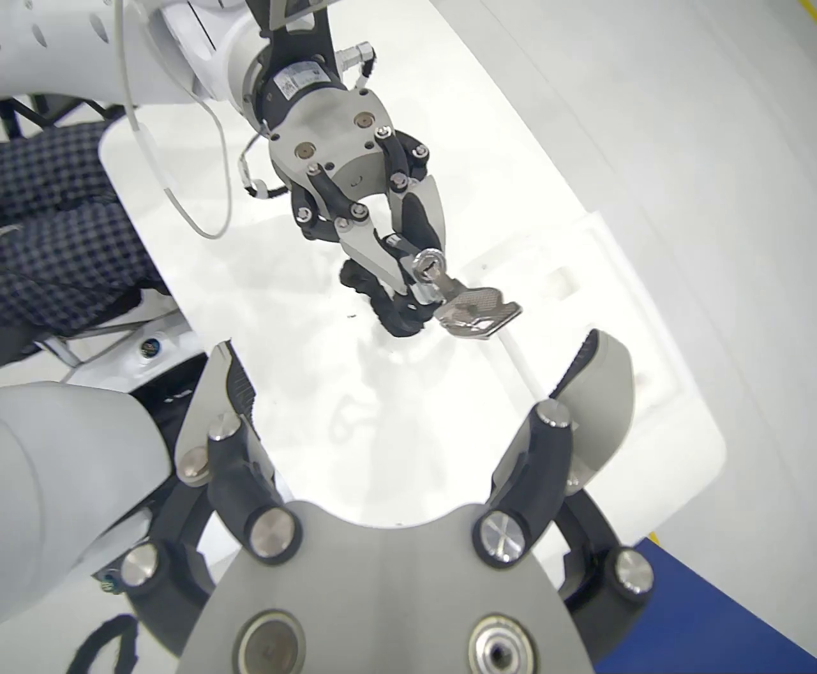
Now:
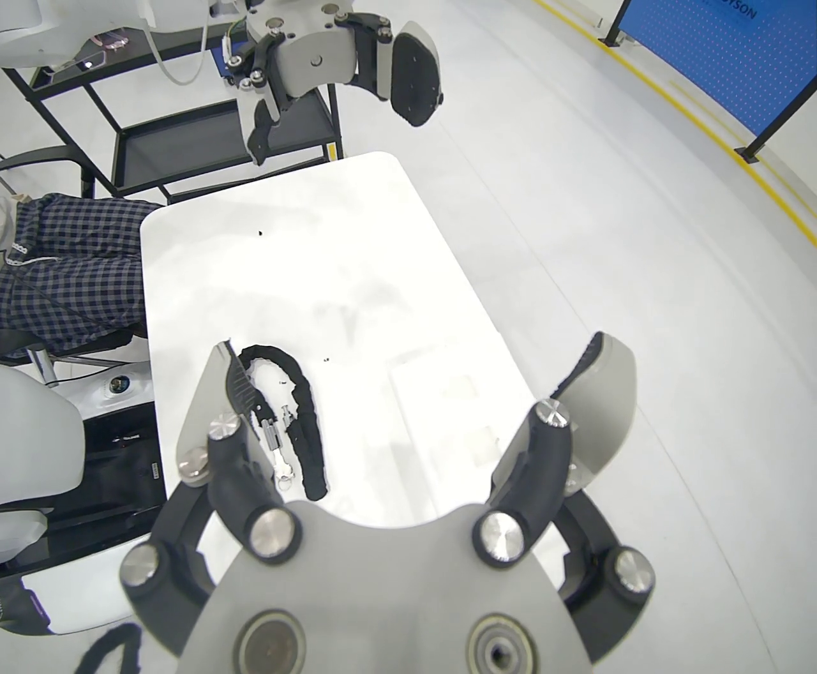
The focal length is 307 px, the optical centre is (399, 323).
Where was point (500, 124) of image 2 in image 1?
out of view
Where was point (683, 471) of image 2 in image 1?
[714, 323]
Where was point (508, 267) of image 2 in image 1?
[530, 125]
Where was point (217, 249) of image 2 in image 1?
[210, 165]
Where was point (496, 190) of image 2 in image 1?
[503, 21]
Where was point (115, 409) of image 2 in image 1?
[156, 374]
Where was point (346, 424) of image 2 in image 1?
[434, 348]
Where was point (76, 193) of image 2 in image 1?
[2, 136]
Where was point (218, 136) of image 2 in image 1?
hidden
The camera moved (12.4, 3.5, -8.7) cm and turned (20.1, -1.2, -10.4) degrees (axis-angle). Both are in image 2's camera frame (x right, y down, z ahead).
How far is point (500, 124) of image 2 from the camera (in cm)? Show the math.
Match in image 1: out of view, so can't triangulate
Depth ≈ 181.5 cm
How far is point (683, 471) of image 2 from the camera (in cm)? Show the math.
Match in image 1: (714, 323)
Lens distortion: too large to triangulate
Depth ≈ 103.9 cm
